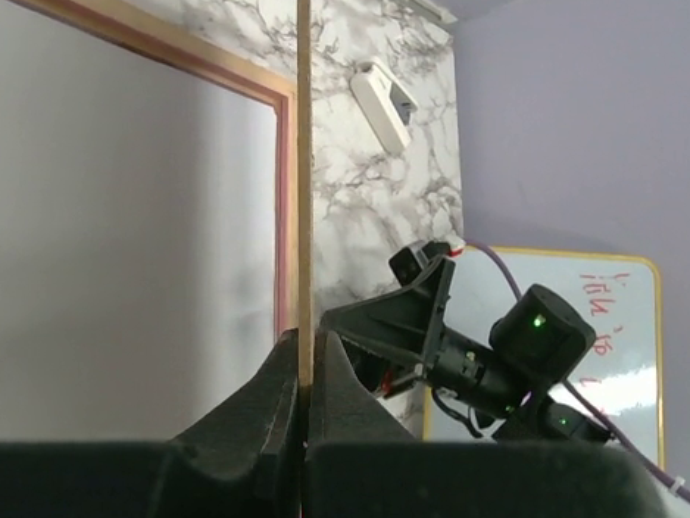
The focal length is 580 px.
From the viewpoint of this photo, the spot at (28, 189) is 13 inches away.
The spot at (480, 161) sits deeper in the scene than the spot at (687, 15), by 6 inches.
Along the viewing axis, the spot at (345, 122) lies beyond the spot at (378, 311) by 6 inches.
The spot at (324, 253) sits 22 inches from the camera.
